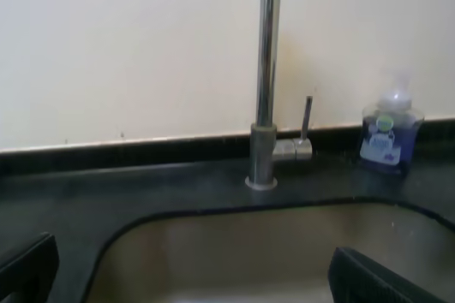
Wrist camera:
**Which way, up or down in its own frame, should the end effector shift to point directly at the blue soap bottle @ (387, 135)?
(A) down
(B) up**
A

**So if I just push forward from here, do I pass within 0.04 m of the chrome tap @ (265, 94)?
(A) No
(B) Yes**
A

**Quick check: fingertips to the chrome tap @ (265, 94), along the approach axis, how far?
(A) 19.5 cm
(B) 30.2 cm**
B

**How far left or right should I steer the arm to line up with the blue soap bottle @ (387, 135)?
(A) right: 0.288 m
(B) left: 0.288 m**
A

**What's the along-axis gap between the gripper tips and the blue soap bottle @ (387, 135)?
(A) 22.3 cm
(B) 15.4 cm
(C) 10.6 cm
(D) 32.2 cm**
D

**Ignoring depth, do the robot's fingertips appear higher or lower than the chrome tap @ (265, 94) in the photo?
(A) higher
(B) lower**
B

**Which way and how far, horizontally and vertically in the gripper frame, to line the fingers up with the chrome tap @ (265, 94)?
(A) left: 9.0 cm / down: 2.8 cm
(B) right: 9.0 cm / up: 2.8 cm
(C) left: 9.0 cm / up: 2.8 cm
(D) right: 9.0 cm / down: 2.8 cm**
D

